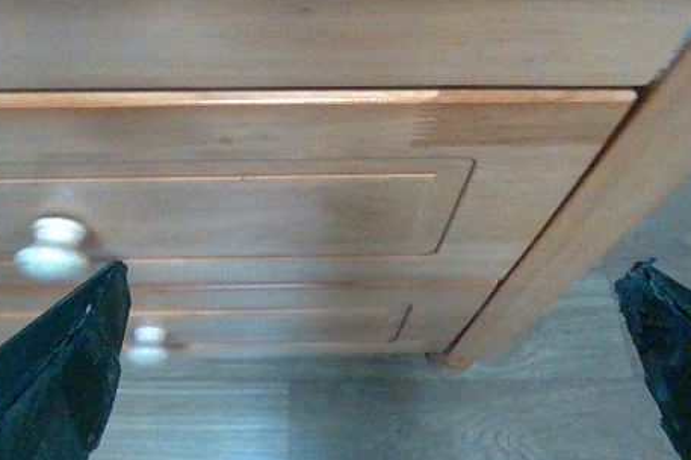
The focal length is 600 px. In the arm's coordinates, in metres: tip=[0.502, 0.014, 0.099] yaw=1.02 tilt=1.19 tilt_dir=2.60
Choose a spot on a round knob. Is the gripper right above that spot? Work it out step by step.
Round knob: at (52, 259)
Spot straight below the gripper: below the picture
Error right in the picture ≈ -0.102 m
Error up in the picture ≈ 0.051 m
Picture right, in the arm's axes = (cos(yaw), sin(yaw)) = (cos(1.02), sin(1.02)) = (0.523, 0.852)
Picture up, in the arm's axes = (-sin(yaw), cos(yaw)) = (-0.852, 0.523)
Move = error right × picture right + error up × picture up = -0.102 × (0.523, 0.852) + 0.051 × (-0.852, 0.523) = (-0.097, -0.060) m
Goal = tip + move = (0.502, 0.014) + (-0.097, -0.060) = (0.405, -0.046) m
Distance to move = √((-0.097)² + (-0.060)²) = 0.114 m
Lined up (within 0.02 m)? 0.114 ≥ 0.02, so no
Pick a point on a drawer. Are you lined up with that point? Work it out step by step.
Drawer: at (418, 183)
Spot straight below the gripper: below the picture
Error right in the picture ≈ 0.024 m
Error up in the picture ≈ 0.069 m
Picture right, in the arm's axes = (cos(yaw), sin(yaw)) = (cos(1.02), sin(1.02)) = (0.523, 0.852)
Picture up, in the arm's axes = (-sin(yaw), cos(yaw)) = (-0.852, 0.523)
Move = error right × picture right + error up × picture up = 0.024 × (0.523, 0.852) + 0.069 × (-0.852, 0.523) = (-0.046, 0.057) m
Goal = tip + move = (0.502, 0.014) + (-0.046, 0.057) = (0.456, 0.071) m
Distance to move = √((-0.046)² + 0.057²) = 0.073 m
Lined up (within 0.02 m)? 0.073 ≥ 0.02, so no
